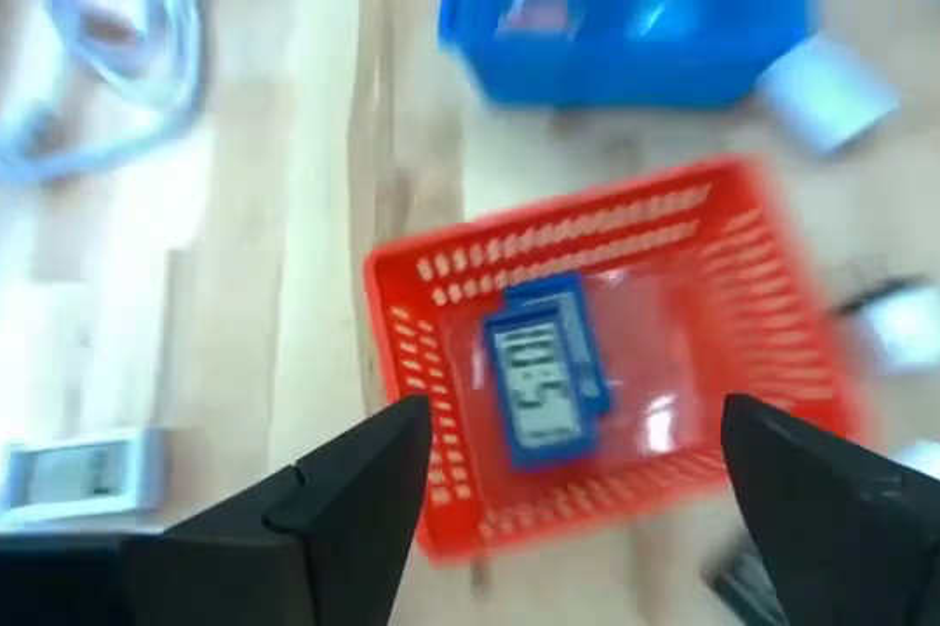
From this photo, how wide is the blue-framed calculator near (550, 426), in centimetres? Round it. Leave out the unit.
3

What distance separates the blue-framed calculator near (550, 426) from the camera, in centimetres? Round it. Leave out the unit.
21

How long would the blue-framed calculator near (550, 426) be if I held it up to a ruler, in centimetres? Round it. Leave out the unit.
6

